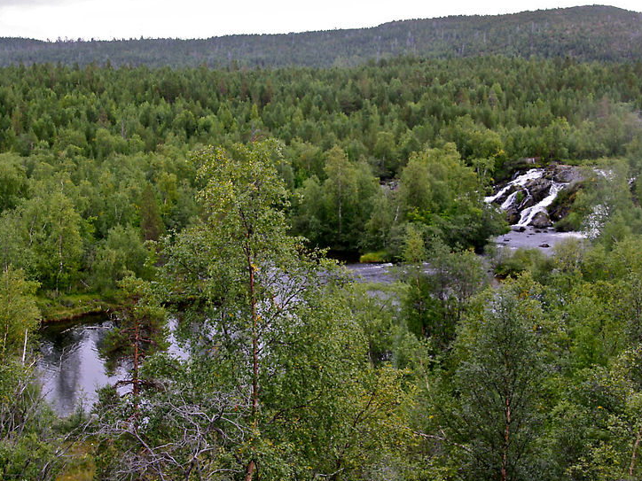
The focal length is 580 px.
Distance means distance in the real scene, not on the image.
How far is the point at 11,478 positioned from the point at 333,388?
8960 mm

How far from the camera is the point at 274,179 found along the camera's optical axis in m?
14.6

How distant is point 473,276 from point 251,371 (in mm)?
27630

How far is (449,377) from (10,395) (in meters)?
21.2

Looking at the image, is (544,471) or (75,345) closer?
(544,471)

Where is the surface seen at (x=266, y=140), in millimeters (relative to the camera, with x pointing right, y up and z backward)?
(-1363, 2504, -14607)

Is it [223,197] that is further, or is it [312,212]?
[312,212]

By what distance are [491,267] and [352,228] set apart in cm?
2650

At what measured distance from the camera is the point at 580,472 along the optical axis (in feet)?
60.1

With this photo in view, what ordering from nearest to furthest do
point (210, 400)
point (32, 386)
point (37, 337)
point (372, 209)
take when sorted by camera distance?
1. point (210, 400)
2. point (32, 386)
3. point (37, 337)
4. point (372, 209)

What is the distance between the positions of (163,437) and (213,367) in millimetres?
2521

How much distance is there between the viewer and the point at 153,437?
14.0 meters

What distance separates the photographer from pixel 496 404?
19.5m

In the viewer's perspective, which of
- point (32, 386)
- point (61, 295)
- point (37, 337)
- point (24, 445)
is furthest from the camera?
point (61, 295)

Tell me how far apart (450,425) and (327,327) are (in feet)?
30.5

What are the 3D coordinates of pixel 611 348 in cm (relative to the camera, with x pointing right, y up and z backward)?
(1270, -473, -2547)

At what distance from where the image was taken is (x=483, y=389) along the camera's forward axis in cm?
1972

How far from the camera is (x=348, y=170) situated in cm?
7838

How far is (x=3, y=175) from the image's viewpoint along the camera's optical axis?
235 feet

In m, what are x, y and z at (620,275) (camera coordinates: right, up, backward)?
(19.33, -2.24, -37.66)

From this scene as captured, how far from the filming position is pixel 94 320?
5368cm

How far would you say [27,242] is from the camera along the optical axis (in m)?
57.9

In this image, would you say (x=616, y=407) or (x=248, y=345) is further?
(x=616, y=407)
